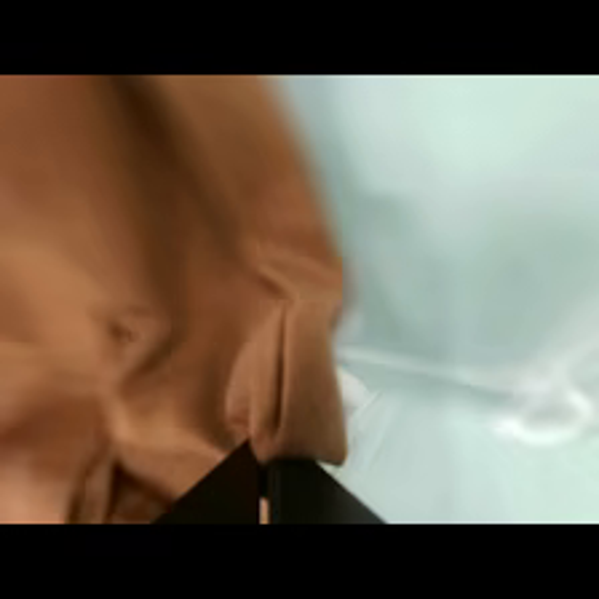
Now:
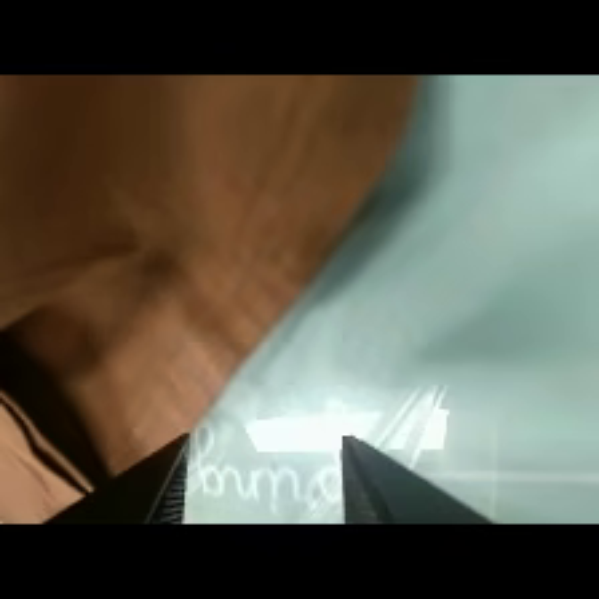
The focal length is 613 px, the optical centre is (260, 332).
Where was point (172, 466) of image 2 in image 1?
on the gripper
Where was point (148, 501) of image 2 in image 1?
on the gripper
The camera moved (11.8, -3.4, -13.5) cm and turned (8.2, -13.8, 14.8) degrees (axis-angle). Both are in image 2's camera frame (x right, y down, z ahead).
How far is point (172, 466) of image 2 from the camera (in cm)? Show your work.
Match in image 1: it moves with the camera, so can't triangulate
Estimated depth: about 16.6 cm
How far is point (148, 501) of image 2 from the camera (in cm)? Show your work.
Match in image 1: it moves with the camera, so can't triangulate
Estimated depth: about 14.4 cm
